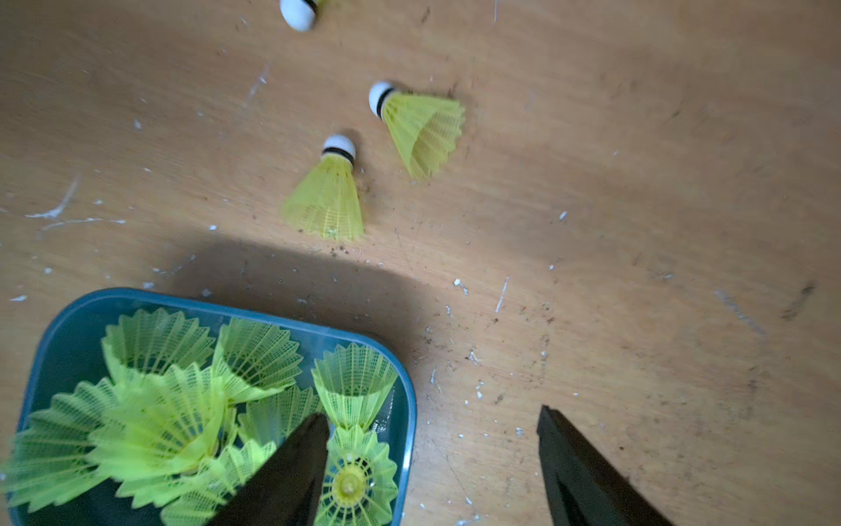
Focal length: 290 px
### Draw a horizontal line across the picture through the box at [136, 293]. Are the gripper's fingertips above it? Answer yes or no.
no

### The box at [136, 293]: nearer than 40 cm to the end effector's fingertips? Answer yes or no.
yes

